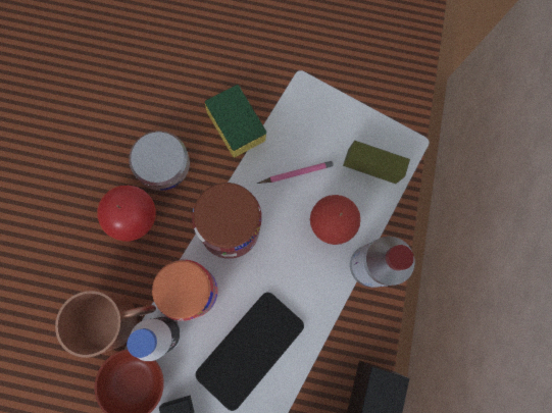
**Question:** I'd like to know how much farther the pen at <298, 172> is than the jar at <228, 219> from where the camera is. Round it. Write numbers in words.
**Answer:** Five inches.

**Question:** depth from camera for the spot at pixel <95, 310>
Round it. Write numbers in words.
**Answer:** Twenty-three inches.

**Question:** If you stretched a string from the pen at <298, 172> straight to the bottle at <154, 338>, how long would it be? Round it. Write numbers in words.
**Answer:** Thirteen inches.

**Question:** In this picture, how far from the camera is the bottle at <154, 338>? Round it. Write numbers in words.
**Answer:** Eighteen inches.

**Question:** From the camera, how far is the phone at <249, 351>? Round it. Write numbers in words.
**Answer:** Twenty-three inches.

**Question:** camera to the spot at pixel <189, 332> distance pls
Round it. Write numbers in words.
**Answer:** Twenty-four inches.

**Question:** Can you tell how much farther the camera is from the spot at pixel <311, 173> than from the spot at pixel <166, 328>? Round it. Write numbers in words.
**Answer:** Six inches.

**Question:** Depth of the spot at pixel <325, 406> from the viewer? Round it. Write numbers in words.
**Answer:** Twenty-three inches.

